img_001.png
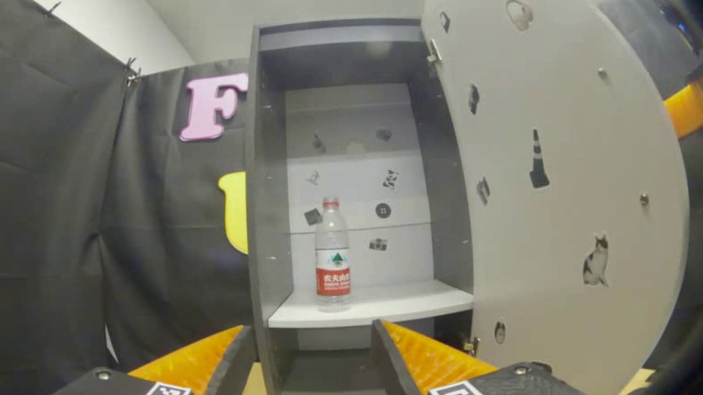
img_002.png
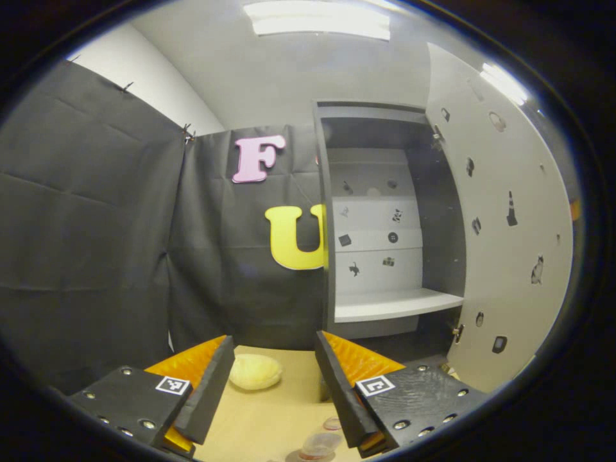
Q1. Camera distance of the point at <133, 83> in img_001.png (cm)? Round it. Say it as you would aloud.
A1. one hundred two centimetres

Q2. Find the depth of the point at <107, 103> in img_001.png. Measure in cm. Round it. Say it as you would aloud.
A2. eighty-seven centimetres

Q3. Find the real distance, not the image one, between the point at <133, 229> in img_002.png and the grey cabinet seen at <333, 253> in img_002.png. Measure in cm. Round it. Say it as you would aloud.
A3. eighty-six centimetres

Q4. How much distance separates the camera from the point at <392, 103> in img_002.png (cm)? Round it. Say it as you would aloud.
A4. fifty-two centimetres

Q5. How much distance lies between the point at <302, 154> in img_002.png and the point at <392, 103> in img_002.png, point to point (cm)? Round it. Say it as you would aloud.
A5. sixty-four centimetres

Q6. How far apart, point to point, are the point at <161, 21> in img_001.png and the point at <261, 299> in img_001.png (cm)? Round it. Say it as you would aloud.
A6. two hundred eighty-six centimetres

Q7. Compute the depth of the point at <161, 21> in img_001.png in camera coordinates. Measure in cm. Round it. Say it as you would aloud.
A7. one hundred seventy-one centimetres

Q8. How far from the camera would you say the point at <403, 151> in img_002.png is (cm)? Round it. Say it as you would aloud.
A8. seventy-nine centimetres

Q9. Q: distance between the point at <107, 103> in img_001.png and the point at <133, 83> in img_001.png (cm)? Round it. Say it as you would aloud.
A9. twenty-three centimetres

